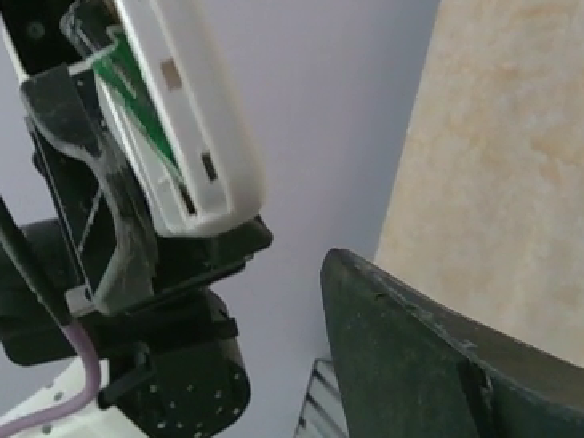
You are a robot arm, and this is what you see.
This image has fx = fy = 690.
Question: So how far away from us is the seated battery at <125, 83> in this picture?
Answer: 12.3 centimeters

Question: Along the viewing direction, how far away is the surface at <122, 72>?
Answer: 12.2 centimeters

Question: For the surface at <114, 176> and the surface at <280, 184>, which is farther from the camera?
Answer: the surface at <280, 184>

Question: Can you tell how far the surface at <332, 222> is from the camera?
Answer: 80.1 centimeters

Question: how far is the surface at <280, 184> from the seated battery at <125, 83> in real life
Answer: 64.9 centimeters

Question: quick q: the surface at <437, 283> farther from cam than the surface at <362, 221>? Return a boolean.
Answer: false

